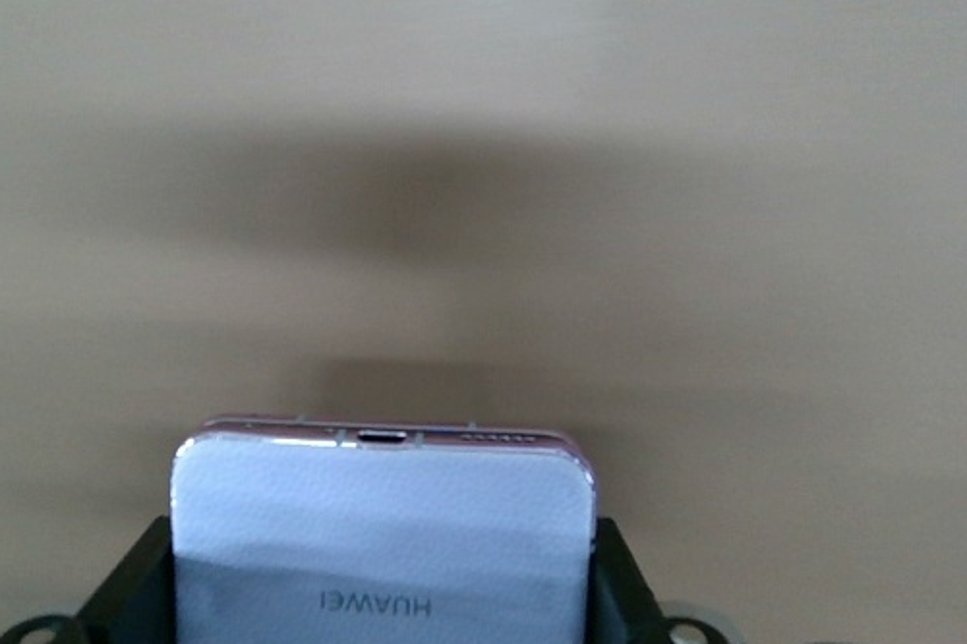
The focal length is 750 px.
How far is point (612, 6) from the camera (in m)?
0.18
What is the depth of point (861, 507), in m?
0.21
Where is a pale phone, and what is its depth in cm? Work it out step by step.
Position in the image: (372, 569)
Edge pixels: (176, 565), (586, 565)
Span in pixels = 586 - 176 = 410 px
Physical span ≈ 7.3 cm
Depth = focal length × physical span / span in pixels = 750 × 7.3 / 410 = 13.4 cm
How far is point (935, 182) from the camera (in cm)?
18.4
